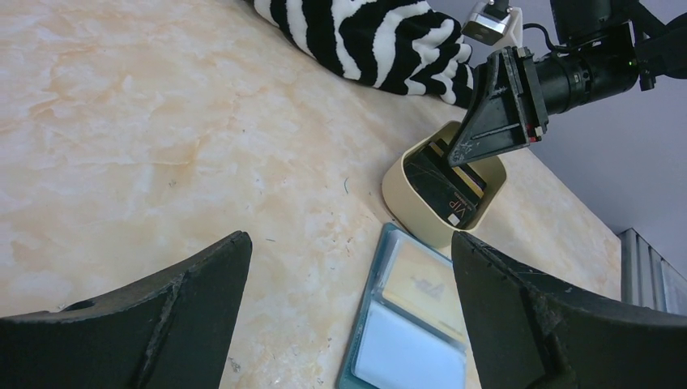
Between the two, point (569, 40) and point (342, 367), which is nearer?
point (342, 367)

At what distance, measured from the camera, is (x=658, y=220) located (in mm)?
632

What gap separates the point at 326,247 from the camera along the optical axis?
29.2 cm

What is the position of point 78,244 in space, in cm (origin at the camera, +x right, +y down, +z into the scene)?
(-16.1, 2.9, 20.5)

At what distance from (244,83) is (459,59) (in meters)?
0.40

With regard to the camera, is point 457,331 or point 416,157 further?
point 416,157

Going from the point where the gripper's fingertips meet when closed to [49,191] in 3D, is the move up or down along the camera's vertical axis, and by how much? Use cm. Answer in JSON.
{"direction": "up", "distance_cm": 2.1}

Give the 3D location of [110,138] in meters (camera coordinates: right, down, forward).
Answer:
(-0.173, -0.041, 0.252)

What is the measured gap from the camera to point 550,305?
0.07 metres

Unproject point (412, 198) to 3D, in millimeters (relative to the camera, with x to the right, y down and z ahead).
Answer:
(59, 4, 323)

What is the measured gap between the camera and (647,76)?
0.32 m

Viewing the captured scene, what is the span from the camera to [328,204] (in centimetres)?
32.0

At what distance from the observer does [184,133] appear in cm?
28.5

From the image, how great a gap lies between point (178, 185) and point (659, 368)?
270mm

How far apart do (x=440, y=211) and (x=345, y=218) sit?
102 mm

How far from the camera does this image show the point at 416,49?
0.52m

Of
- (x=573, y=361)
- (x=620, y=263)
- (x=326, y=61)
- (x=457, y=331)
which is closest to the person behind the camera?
(x=573, y=361)

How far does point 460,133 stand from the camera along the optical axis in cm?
36.8

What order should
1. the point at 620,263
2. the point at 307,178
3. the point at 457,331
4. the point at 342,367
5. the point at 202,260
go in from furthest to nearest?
the point at 620,263 > the point at 307,178 > the point at 457,331 > the point at 342,367 > the point at 202,260

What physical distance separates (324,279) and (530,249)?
0.30 meters

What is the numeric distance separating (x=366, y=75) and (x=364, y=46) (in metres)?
0.04

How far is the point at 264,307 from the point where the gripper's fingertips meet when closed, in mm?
122

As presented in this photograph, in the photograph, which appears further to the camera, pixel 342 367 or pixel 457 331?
pixel 457 331

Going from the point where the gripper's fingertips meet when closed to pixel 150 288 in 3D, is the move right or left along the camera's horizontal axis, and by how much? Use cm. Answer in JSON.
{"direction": "left", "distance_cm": 4.9}

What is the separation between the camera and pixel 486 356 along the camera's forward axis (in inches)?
4.34

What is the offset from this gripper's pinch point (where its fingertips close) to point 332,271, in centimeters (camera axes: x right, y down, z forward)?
(-1.3, 4.3, 13.2)

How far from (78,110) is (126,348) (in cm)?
25.5
